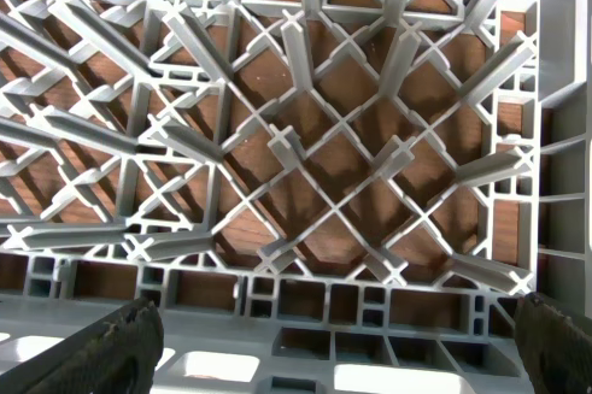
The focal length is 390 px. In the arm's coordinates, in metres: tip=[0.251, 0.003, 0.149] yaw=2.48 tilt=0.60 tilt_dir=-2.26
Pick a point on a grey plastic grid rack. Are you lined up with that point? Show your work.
Grey plastic grid rack: pixel (546, 70)
Where the gripper would land if it went straight down: (326, 264)
Gap right in the picture ≈ 0.136 m
Gap up in the picture ≈ 0.123 m
Picture right, in the arm's axes = (cos(yaw), sin(yaw)) = (cos(2.48), sin(2.48)) = (-0.789, 0.614)
Picture up, in the arm's axes = (-sin(yaw), cos(yaw)) = (-0.614, -0.789)
Move = gap right * picture right + gap up * picture up = 0.136 * (-0.789, 0.614) + 0.123 * (-0.614, -0.789) = (-0.183, -0.014) m
Target = tip + move = (0.251, 0.003) + (-0.183, -0.014) = (0.068, -0.011) m
Distance to move = sqrt((-0.183)^2 + (-0.014)^2) = 0.184 m
Lined up (within 0.02 m)? 0.184 >= 0.02, so no
